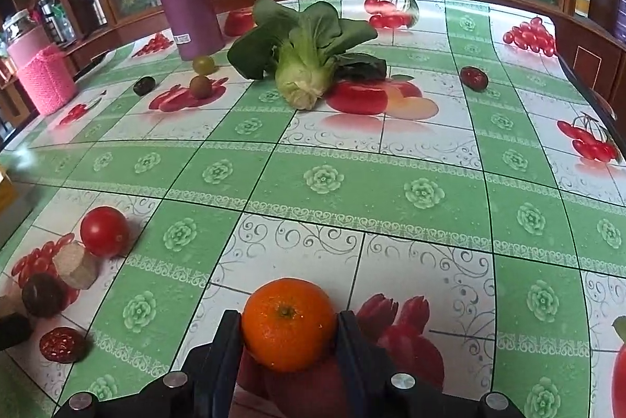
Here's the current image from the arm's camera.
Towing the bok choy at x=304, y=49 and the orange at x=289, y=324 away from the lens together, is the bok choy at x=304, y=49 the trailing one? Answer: No.
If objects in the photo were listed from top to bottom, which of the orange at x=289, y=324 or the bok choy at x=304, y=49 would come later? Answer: The orange.
